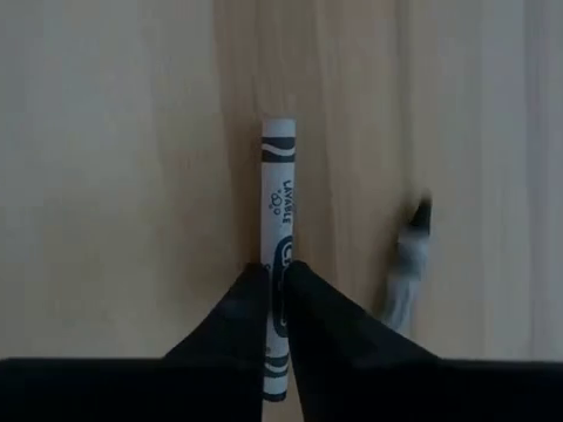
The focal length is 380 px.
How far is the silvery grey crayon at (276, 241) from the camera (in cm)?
10.4
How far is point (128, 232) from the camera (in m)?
0.109
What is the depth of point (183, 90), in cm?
10.4
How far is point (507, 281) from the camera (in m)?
0.119
